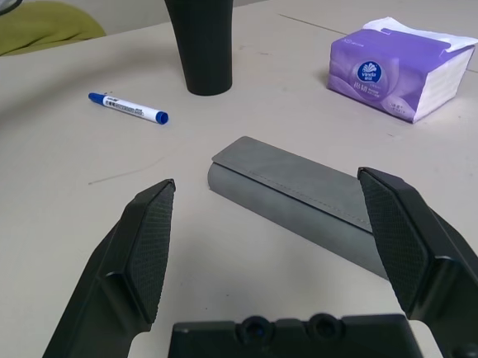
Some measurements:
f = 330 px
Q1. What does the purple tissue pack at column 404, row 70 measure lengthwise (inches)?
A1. 5.8 in

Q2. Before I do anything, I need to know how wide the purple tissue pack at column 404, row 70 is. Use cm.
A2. 10.0 cm

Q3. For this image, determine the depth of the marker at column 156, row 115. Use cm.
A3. 36.6 cm

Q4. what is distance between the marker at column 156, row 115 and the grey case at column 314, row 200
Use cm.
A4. 21.8 cm

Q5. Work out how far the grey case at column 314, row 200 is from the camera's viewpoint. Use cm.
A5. 22.7 cm

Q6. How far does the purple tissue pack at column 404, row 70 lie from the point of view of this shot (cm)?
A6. 32.2 cm

